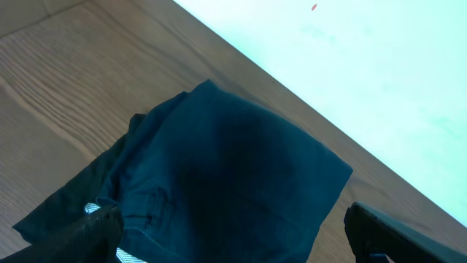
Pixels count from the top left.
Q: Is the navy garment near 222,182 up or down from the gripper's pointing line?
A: The gripper should go down.
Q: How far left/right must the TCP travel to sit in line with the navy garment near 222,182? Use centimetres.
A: Looks like 1.5 centimetres left.
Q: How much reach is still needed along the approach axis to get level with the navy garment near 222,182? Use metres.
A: Still 0.169 metres.
